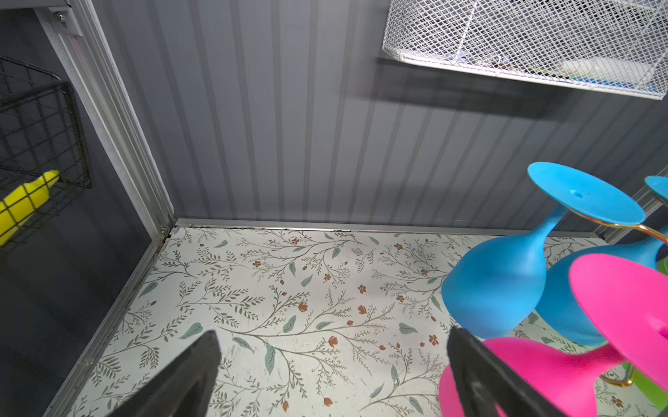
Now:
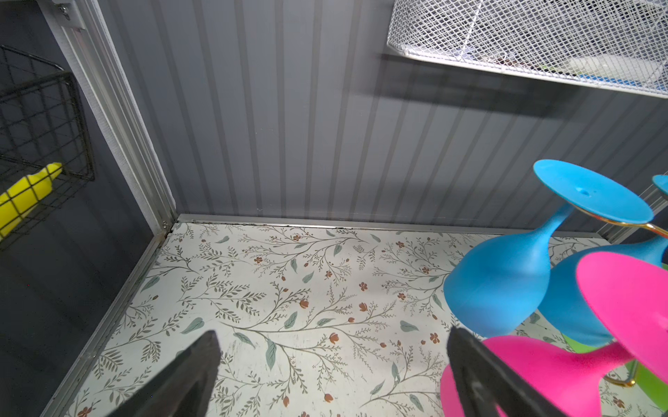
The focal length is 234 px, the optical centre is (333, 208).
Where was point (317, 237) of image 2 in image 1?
[316, 240]
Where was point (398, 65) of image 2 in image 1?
[394, 69]
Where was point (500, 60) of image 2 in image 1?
[494, 64]
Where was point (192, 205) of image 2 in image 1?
[190, 210]
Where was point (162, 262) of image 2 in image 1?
[160, 267]
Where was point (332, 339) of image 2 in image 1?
[331, 342]
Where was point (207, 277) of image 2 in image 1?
[206, 282]
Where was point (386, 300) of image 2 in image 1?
[384, 302]
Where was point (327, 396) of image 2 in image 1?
[326, 400]
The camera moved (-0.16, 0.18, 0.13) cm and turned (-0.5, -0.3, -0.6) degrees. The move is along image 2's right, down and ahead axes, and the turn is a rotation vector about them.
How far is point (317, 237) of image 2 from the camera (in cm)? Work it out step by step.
In image 1: (316, 240)
Lens distortion: small
Corrected for the turn = (316, 240) rotated by (0.5, 0.3, 0.6) degrees = (317, 238)
Parallax in y = 238 - 237 = 1 px, too small to triangulate
Depth ≈ 52.3 cm
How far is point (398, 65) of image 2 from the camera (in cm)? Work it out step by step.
In image 1: (394, 69)
Lens distortion: small, but non-square pixels can throw off triangulation
Depth ≈ 39.1 cm
